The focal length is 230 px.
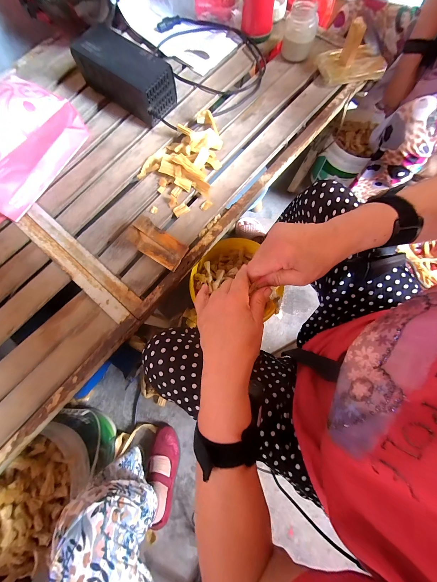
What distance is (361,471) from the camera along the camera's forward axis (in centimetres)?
17.9

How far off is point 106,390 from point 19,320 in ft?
1.308

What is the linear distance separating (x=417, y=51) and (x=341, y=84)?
0.933 ft

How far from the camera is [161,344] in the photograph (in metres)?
0.377

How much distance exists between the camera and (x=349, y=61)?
0.546 metres

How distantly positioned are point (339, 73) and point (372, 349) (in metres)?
0.695

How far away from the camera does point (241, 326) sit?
0.766 feet

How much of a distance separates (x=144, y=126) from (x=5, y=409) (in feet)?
2.246

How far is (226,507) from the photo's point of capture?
204 millimetres

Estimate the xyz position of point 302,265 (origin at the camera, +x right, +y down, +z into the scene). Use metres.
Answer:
(0.092, -0.028, 0.250)

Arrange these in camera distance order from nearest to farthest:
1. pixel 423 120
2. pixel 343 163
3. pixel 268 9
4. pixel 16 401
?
pixel 16 401
pixel 423 120
pixel 268 9
pixel 343 163

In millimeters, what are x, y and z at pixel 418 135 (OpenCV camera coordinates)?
(478, -373, 541)

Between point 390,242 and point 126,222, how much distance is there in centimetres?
49.1

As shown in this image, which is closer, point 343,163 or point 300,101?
point 300,101

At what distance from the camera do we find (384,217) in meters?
0.252

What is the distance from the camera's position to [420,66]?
65.6 cm

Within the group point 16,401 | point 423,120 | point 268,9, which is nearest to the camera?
point 16,401

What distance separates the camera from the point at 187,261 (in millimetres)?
489

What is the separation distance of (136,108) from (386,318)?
0.686 meters

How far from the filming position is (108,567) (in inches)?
12.50

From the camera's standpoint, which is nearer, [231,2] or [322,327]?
[322,327]

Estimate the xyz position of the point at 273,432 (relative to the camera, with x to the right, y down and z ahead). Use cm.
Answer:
(8.4, 21.8, 34.7)
